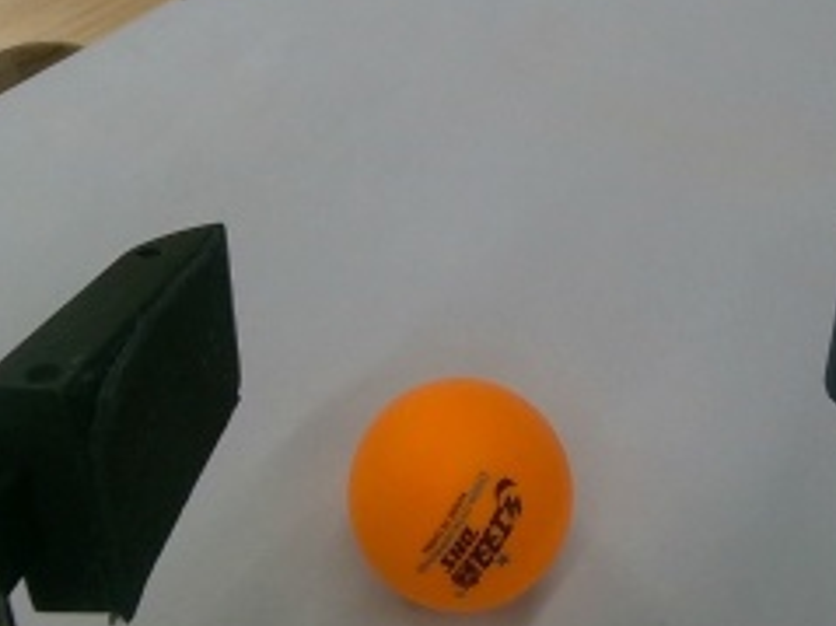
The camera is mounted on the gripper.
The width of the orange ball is 3.7cm.
